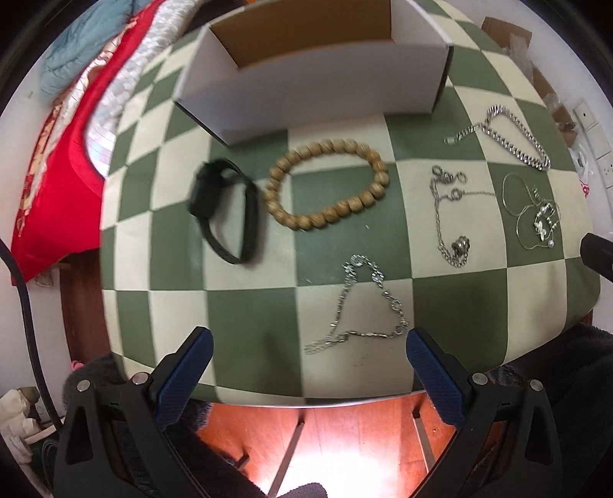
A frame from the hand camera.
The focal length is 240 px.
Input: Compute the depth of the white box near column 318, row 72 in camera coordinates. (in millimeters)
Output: 107
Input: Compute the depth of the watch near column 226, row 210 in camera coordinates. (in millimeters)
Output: 172
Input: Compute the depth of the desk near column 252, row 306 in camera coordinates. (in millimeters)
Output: 162
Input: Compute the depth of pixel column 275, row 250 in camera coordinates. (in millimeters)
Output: 160
